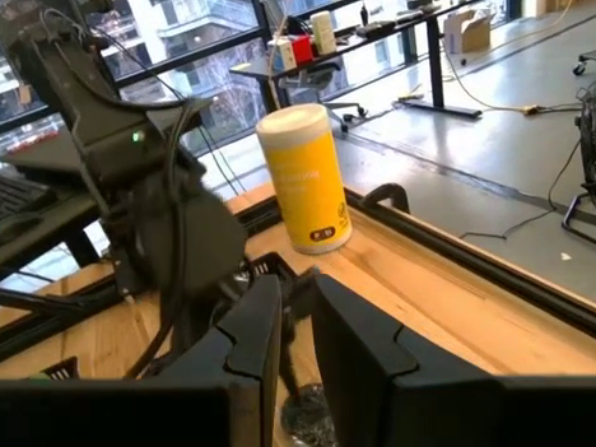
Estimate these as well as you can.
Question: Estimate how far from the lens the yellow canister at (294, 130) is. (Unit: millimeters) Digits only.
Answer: 560

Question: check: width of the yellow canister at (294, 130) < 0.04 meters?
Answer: no

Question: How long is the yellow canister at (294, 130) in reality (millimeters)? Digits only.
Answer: 228

